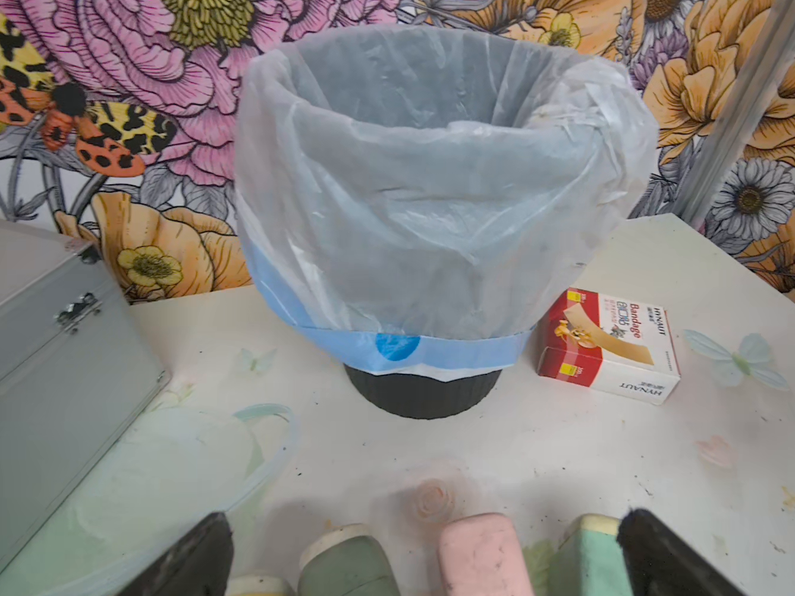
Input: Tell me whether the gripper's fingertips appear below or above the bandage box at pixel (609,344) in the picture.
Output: Below
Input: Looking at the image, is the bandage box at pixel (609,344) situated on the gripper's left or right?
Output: Right
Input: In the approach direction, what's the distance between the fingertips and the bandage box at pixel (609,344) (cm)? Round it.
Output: 30 centimetres
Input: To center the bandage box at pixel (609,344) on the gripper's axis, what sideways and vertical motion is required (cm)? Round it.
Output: 19 centimetres right, 13 centimetres down
